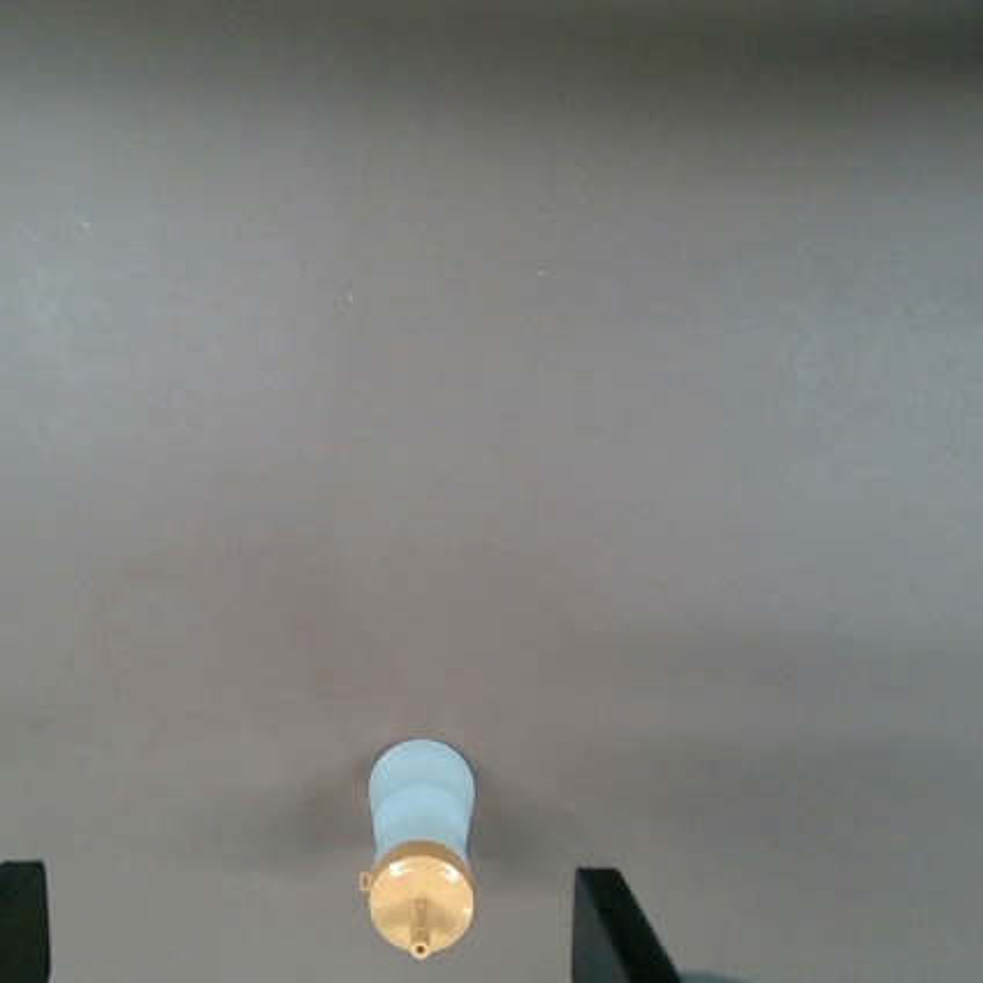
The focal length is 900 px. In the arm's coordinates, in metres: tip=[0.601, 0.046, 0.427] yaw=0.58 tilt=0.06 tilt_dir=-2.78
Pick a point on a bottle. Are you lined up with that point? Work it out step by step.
Bottle: at (420, 865)
Spot straight below the gripper: (392, 583)
Offset right in the picture ≈ 0.018 m
Offset up in the picture ≈ -0.124 m
Picture right, in the arm's axes = (cos(yaw), sin(yaw)) = (cos(0.58), sin(0.58)) = (0.836, 0.548)
Picture up, in the arm's axes = (-sin(yaw), cos(yaw)) = (-0.548, 0.836)
Move = offset right × picture right + offset up × picture up = 0.018 × (0.836, 0.548) + (-0.124) × (-0.548, 0.836) = (0.083, -0.094) m
New position = tip + move = (0.601, 0.046) + (0.083, -0.094) = (0.684, -0.048) m
Length of the move = √(0.083² + (-0.094)²) = 0.125 m
Lined up (within 0.02 m)? 0.125 ≥ 0.02, so no
